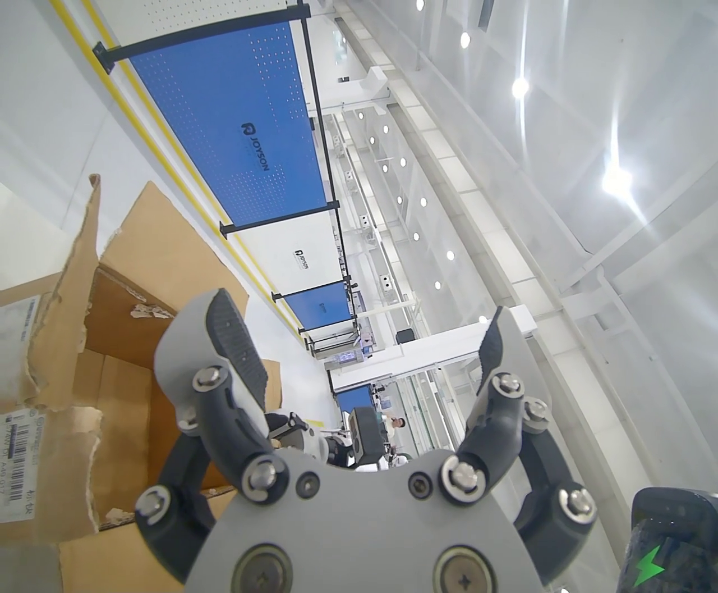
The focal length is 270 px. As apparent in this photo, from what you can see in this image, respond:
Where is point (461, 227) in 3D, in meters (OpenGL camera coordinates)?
(2.283, 1.653, -6.368)

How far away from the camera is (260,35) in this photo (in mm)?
1416

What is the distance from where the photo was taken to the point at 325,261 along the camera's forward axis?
10.686ft

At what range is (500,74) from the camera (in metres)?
4.67

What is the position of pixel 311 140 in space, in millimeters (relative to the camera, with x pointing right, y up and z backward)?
(-407, 1178, -1986)

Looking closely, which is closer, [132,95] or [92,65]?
[92,65]

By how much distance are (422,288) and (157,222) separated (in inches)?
291.28

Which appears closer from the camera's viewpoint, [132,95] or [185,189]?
[132,95]

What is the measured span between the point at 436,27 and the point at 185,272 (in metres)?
8.23

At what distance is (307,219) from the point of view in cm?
263.1

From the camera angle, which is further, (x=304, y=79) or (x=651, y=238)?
(x=651, y=238)

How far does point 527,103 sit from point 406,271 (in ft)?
14.65

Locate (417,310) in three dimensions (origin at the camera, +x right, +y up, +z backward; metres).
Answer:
(1.424, -0.387, -7.310)

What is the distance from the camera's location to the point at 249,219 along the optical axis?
8.142 feet

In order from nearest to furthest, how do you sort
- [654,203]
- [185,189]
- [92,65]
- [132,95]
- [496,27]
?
[92,65], [132,95], [185,189], [654,203], [496,27]

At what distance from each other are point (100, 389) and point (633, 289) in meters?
5.49

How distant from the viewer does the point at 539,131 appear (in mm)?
4389

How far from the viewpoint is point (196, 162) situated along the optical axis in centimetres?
193.4

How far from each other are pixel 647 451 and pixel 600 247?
11.047 feet

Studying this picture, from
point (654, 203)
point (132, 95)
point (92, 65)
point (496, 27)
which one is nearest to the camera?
point (92, 65)

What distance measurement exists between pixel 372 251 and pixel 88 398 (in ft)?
24.05

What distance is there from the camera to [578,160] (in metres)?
3.94

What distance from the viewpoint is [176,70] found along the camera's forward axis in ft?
4.79
